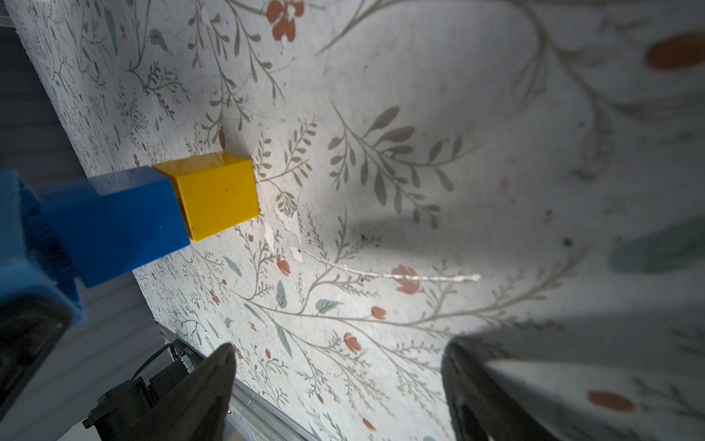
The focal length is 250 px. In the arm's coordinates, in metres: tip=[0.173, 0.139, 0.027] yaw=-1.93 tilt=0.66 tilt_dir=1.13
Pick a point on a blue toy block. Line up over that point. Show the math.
Blue toy block: at (114, 218)
Spot straight below the gripper: (377, 315)
Error right in the picture ≈ -0.087 m
Error up in the picture ≈ 0.043 m
Picture right, in the arm's axes = (cos(yaw), sin(yaw)) = (cos(-1.93), sin(-1.93)) = (-0.352, -0.936)
Picture up, in the arm's axes = (-sin(yaw), cos(yaw)) = (0.936, -0.352)
Move = error right × picture right + error up × picture up = -0.087 × (-0.352, -0.936) + 0.043 × (0.936, -0.352) = (0.071, 0.066) m
Goal = tip + move = (0.173, 0.139) + (0.071, 0.066) = (0.244, 0.205) m
Distance to move = √(0.071² + 0.066²) = 0.097 m
Lined up to begin with (within 0.02 m)? 0.097 ≥ 0.02, so no
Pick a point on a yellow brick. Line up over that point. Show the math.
Yellow brick: at (214, 178)
Spot straight below the gripper: (377, 315)
Error right in the picture ≈ -0.083 m
Error up in the picture ≈ 0.051 m
Picture right, in the arm's axes = (cos(yaw), sin(yaw)) = (cos(-1.93), sin(-1.93)) = (-0.352, -0.936)
Picture up, in the arm's axes = (-sin(yaw), cos(yaw)) = (0.936, -0.352)
Move = error right × picture right + error up × picture up = -0.083 × (-0.352, -0.936) + 0.051 × (0.936, -0.352) = (0.077, 0.060) m
Goal = tip + move = (0.173, 0.139) + (0.077, 0.060) = (0.250, 0.199) m
Distance to move = √(0.077² + 0.060²) = 0.098 m
Lined up to begin with (within 0.02 m)? 0.098 ≥ 0.02, so no
